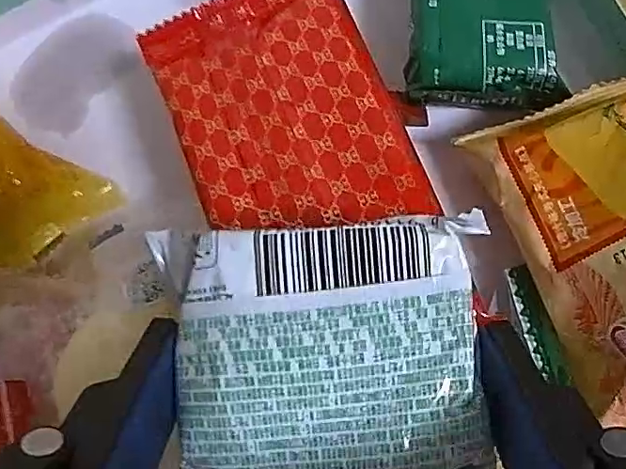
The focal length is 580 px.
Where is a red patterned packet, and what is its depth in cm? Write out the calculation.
Location: (280, 105)
Edges: (189, 165), (382, 82)
Size in pixels = sqrt((382 - 189)^2 + (165 - 82)^2) = 210 px
Real size ≈ 5.2 cm
Distance from the camera = focal length * real size / size in pixels = 580 * 5.2 / 210 = 14.4 cm
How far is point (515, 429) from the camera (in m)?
0.085
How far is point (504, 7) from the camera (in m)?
0.154
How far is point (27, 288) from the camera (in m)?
0.142
